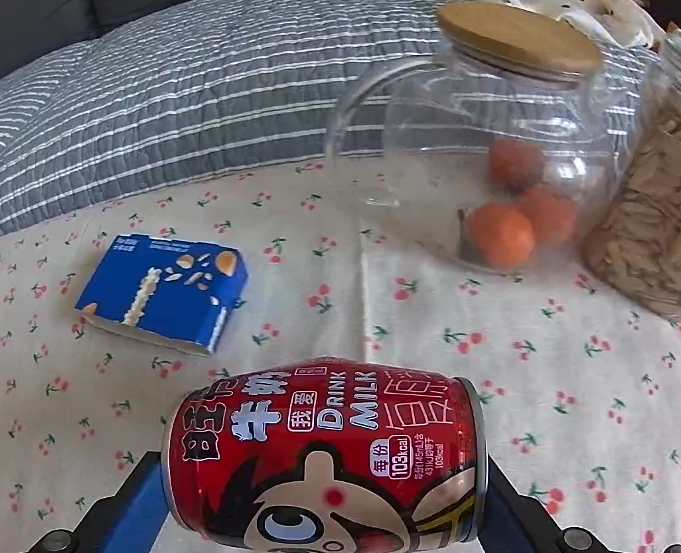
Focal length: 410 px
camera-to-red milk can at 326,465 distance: 86 mm.
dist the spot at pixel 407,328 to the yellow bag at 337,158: Yellow bag not found.
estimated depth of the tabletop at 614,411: 164 mm.
